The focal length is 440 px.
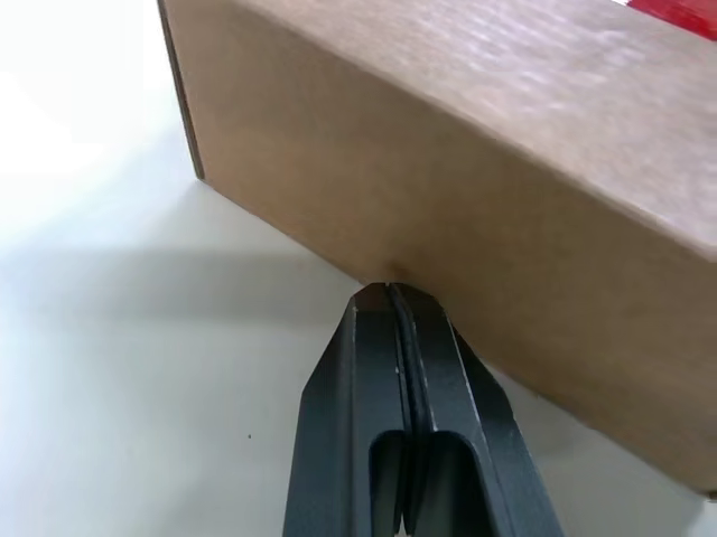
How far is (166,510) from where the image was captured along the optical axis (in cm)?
8.4

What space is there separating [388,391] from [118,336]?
7.1 cm

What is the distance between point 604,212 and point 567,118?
14 mm

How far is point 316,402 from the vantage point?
0.205 ft

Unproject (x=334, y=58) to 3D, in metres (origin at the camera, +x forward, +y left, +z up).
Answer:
(0.065, 0.003, 0.031)

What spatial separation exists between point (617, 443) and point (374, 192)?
7.9 cm

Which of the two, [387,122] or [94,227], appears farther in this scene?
[94,227]

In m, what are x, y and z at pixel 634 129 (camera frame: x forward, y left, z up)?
(0.063, -0.040, 0.021)

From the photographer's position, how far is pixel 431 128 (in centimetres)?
6.5

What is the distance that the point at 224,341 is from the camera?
0.101 m

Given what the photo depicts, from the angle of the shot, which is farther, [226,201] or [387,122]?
[226,201]

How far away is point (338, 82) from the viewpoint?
6.7 cm

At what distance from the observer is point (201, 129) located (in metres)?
0.106

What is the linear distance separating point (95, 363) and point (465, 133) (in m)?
0.091

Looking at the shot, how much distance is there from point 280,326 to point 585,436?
0.241ft

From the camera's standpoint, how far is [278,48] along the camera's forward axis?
0.069 m

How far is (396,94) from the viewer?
0.064m

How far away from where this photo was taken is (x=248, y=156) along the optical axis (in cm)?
10.1

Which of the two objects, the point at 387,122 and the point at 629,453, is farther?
the point at 629,453

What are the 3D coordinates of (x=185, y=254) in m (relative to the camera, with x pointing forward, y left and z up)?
(0.112, 0.044, 0.004)
